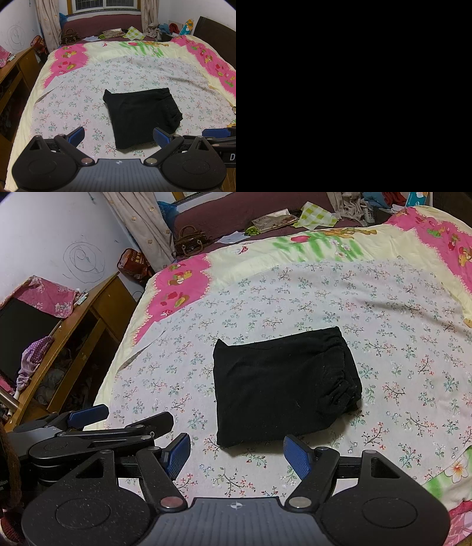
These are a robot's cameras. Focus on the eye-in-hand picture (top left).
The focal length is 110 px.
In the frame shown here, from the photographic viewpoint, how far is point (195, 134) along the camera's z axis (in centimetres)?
37.3

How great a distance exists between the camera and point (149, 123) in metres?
0.366

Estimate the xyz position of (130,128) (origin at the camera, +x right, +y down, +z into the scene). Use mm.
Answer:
(37, 88, 356)

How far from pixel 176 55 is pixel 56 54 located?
1.111 metres

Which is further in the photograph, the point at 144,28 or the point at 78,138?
the point at 144,28

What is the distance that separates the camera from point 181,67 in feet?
2.269

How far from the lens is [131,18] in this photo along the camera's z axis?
1641mm

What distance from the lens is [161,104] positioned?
0.407m

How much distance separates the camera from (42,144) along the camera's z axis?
2.71 inches

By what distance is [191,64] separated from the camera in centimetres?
70.6

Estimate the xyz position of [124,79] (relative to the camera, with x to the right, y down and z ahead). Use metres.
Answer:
(0.031, -0.130, 0.606)

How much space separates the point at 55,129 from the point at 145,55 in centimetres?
79.4

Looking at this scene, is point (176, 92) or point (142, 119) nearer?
point (142, 119)

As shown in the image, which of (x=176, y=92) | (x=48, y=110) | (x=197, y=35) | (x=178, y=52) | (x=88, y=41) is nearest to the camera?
(x=48, y=110)

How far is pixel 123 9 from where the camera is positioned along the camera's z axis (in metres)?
1.581

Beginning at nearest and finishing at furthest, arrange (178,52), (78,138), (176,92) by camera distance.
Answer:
(78,138), (176,92), (178,52)

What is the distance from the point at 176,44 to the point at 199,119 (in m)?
1.038

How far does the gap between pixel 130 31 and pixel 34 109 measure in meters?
1.925

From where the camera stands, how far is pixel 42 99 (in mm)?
501

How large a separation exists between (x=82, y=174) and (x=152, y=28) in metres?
2.430

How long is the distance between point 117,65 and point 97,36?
1474 millimetres

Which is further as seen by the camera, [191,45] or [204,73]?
[191,45]

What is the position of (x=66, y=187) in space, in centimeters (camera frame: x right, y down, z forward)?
(-2.5, 4.1, 3.6)
